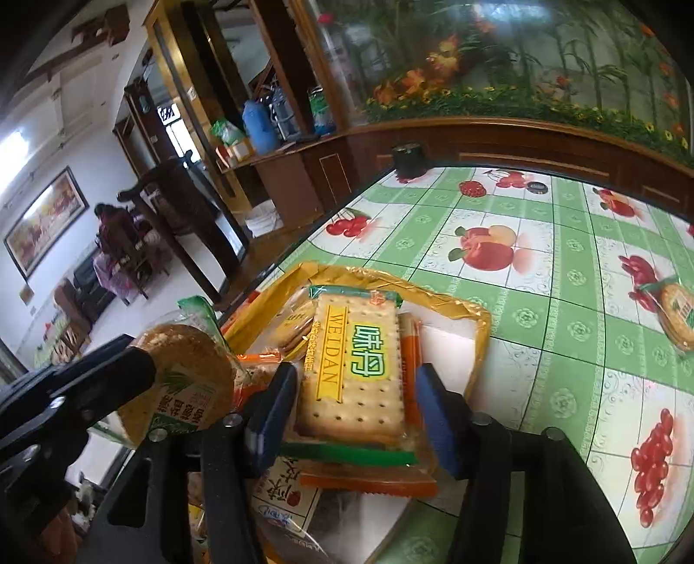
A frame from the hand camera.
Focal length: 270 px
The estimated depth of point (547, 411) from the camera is 0.14 m.
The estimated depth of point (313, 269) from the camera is 0.25 m.
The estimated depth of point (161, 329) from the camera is 0.09 m.
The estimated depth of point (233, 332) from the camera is 0.22 m.
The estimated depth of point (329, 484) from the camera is 0.11 m.
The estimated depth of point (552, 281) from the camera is 0.21 m.
